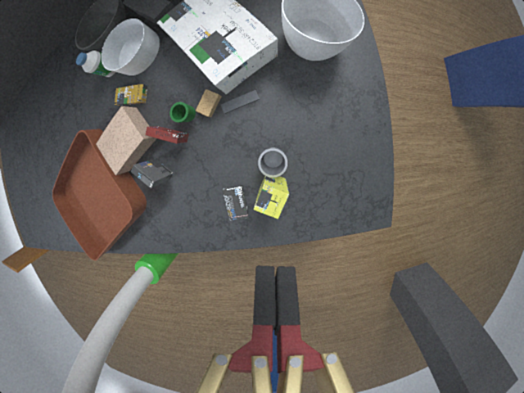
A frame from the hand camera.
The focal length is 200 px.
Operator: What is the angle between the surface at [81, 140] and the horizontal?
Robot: about 90°
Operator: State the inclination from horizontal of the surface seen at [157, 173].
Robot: about 90°
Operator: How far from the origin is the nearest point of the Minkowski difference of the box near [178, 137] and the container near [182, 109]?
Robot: about 2.2 cm
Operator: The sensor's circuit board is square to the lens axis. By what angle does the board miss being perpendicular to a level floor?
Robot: about 72°
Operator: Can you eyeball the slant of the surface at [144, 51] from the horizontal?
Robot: about 89°
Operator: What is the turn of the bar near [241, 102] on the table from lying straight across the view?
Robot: about 21°
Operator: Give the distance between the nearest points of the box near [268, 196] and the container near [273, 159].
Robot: about 0.5 cm
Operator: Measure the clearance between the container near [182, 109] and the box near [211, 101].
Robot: about 0.6 cm
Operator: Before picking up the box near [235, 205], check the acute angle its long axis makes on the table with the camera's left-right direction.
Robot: about 79°
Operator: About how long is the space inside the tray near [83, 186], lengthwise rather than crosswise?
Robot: about 32.6 cm
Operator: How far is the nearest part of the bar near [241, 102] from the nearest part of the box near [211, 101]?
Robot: about 0.9 cm
